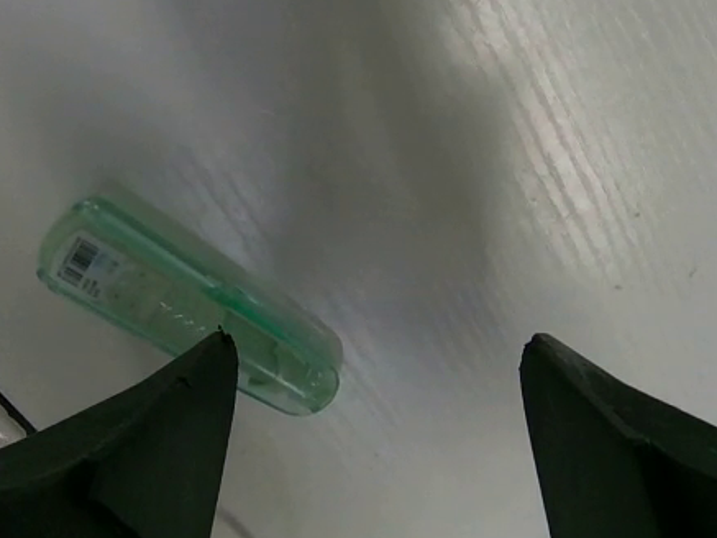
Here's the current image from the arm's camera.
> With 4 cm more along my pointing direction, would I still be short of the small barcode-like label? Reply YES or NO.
NO
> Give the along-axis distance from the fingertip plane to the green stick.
Around 1.8 cm to go.
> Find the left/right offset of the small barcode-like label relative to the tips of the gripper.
For the small barcode-like label: 7.3 cm to the left.
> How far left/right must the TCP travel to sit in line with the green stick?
I'd say 4.8 cm to the left.
